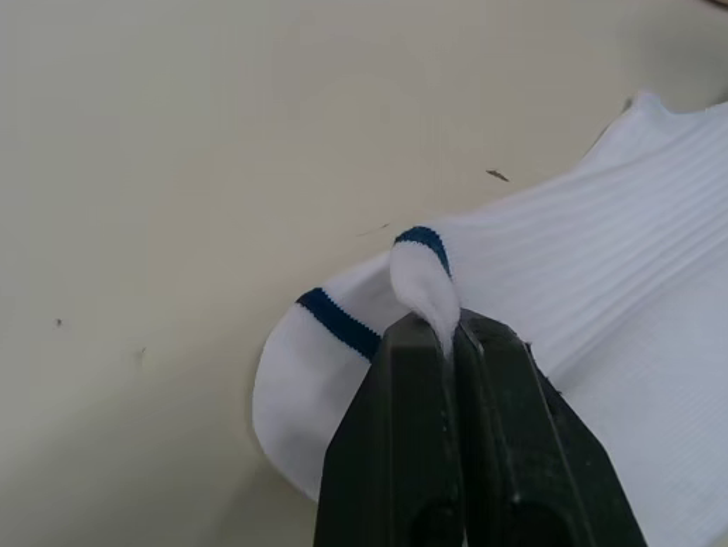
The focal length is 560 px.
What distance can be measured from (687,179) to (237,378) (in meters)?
0.143

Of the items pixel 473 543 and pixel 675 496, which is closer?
pixel 473 543

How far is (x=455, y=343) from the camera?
8.2cm

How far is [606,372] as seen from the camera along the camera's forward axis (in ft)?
0.402

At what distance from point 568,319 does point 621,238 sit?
0.112 feet

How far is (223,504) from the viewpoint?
4.42 inches

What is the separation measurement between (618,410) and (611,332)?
19 mm

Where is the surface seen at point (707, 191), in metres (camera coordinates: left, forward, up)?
(-0.105, 0.164, 0.025)

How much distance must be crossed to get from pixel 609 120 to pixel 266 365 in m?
0.184

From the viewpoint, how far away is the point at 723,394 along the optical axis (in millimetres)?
130

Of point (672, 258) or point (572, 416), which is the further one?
point (672, 258)

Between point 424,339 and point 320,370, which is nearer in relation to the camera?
point 424,339

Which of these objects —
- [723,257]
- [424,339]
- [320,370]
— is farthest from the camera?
[723,257]

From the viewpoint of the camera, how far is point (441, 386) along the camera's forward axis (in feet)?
0.223

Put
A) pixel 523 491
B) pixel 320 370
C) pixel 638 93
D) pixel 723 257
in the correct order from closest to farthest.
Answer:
pixel 523 491
pixel 320 370
pixel 723 257
pixel 638 93

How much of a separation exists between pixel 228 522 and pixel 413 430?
2.60 inches

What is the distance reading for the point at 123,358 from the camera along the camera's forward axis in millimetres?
127

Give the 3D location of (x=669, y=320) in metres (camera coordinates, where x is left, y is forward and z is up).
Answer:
(-0.077, 0.135, -0.012)

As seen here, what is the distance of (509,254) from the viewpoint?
5.05 inches

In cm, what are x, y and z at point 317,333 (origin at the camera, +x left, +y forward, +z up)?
(0.9, 11.2, -1.2)

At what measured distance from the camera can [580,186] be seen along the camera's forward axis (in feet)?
0.488

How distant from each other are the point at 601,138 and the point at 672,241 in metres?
0.049

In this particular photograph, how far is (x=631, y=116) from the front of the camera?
184 millimetres
